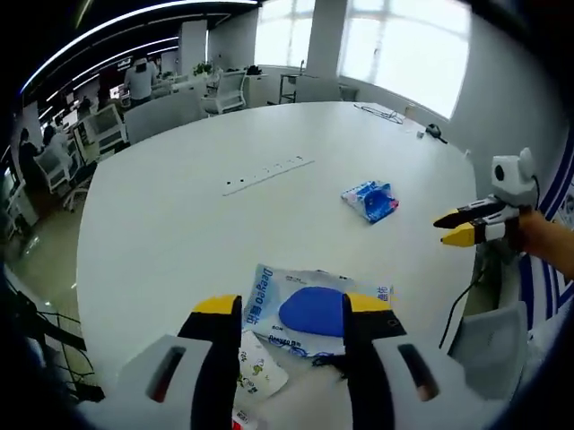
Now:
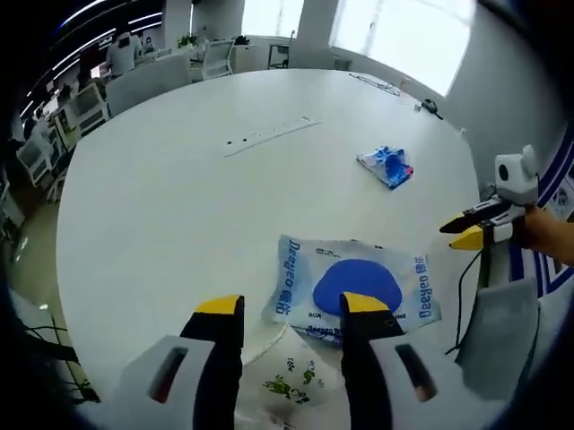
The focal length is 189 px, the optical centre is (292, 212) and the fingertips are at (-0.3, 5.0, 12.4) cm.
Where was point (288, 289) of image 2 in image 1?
[258, 306]
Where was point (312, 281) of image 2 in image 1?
[279, 301]
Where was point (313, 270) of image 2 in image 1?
[281, 293]
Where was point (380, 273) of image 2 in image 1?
[340, 300]
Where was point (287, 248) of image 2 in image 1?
[261, 274]
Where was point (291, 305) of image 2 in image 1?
[260, 318]
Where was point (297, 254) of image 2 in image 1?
[269, 279]
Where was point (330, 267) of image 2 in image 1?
[296, 291]
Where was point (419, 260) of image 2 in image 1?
[382, 290]
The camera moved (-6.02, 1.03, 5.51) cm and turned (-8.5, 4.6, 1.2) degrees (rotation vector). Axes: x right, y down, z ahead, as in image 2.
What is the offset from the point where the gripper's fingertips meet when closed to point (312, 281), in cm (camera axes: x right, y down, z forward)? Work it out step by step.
Same point in image 1: (279, 301)
Lens distortion: small
With the camera's turn undone = (279, 301) rotated by (8.5, -4.6, -1.2) degrees = (266, 270)
Parallax in x = 266 - 312 = -46 px
Pixels from centre = 266 - 292 = -26 px
Depth = (focal length * move right - pixels from centre * move ahead) / parallax = (189 * (-6.02) - (-26) * 5.51) / (-46) = (-1137.78 - (-143.26)) / (-46) = -994.52 / (-46) = 21.6 cm
Right of the camera ~ 2.4 cm
Down from the camera ~ 8.3 cm
From the fingertips = (right, down, depth) - fingertips = (2.4, 8.3, 21.6) - (-0.3, 5.0, 12.4) = (2.7, 3.3, 9.2) cm
Is that point where the fingertips would close? no
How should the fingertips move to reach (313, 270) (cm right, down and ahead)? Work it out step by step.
Same point in image 1: (281, 293)
Lens distortion: small
With the camera's turn undone = (281, 293) rotated by (8.5, -4.6, -1.2) degrees = (268, 262)
Parallax in x = 268 - 313 = -45 px
Pixels from centre = 268 - 292 = -24 px
Depth = (focal length * move right - pixels from centre * move ahead) / parallax = (189 * (-6.02) - (-24) * 5.51) / (-45) = (-1137.78 - (-132.24)) / (-45) = -1005.54 / (-45) = 22.3 cm
Right of the camera ~ 2.6 cm
Down from the camera ~ 7.2 cm
From the fingertips = (right, down, depth) - fingertips = (2.6, 7.2, 22.3) - (-0.3, 5.0, 12.4) = (2.9, 2.2, 9.9) cm
Is that point where the fingertips would close? no
